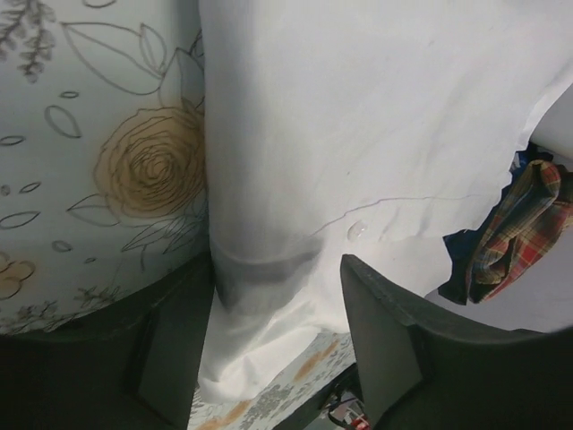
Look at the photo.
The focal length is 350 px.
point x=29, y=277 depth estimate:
10 cm
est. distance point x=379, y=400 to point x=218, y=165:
8 cm
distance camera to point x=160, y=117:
10 cm
